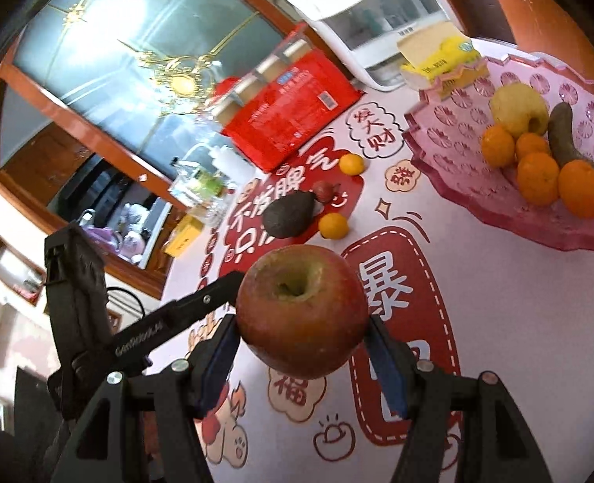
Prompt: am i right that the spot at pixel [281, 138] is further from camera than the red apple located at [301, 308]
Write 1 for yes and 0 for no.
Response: 1

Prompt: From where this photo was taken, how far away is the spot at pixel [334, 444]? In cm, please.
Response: around 15.3 centimeters

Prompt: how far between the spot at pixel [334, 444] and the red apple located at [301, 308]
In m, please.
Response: around 0.166 meters

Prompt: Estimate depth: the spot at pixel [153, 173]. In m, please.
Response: around 0.709 meters

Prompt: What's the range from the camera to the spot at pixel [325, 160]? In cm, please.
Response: around 40.4 centimeters

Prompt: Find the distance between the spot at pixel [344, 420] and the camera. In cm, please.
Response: around 16.3 centimeters

